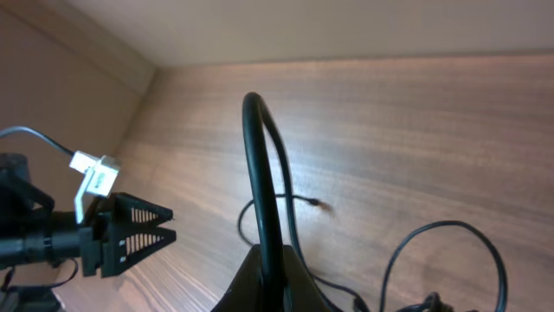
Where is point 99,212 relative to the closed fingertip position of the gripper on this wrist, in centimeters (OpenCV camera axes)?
(-20.9, 3.4, 23.7)

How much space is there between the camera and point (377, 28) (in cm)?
46.4

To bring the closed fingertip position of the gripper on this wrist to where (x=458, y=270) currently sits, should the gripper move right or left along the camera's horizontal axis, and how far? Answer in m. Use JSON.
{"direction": "right", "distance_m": 0.234}

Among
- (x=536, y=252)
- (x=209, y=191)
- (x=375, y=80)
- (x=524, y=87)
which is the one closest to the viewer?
(x=536, y=252)

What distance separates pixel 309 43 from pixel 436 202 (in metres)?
0.376

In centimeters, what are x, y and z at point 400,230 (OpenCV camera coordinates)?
(18.3, 11.0, 40.4)

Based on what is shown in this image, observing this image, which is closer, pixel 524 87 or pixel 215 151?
pixel 524 87

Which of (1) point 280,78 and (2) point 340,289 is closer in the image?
(2) point 340,289

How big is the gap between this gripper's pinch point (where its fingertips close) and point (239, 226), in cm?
48.2

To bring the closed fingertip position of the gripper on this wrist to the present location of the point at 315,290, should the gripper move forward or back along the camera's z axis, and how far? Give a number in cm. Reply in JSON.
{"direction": "back", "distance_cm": 3.1}

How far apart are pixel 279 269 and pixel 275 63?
65.2 cm

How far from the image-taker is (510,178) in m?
0.358

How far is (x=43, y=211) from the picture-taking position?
0.320 m

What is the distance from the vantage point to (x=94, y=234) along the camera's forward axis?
313 millimetres

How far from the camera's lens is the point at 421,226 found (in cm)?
39.2

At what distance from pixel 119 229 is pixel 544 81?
1.883ft

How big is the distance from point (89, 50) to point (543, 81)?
3.388 ft

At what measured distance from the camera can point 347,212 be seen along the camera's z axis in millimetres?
455

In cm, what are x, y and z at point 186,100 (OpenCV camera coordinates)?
(-25.9, -16.3, 82.8)

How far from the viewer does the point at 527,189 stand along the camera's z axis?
1.134 ft

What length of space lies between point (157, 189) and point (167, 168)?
60mm

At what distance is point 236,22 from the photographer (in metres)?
0.590

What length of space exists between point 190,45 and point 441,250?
0.733m

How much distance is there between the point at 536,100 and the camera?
374mm

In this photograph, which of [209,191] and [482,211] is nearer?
[482,211]

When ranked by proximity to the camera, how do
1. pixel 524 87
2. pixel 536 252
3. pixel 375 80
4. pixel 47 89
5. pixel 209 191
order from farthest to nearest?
pixel 47 89
pixel 209 191
pixel 375 80
pixel 524 87
pixel 536 252

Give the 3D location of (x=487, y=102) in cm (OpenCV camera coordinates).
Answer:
(31.0, -7.6, 40.3)
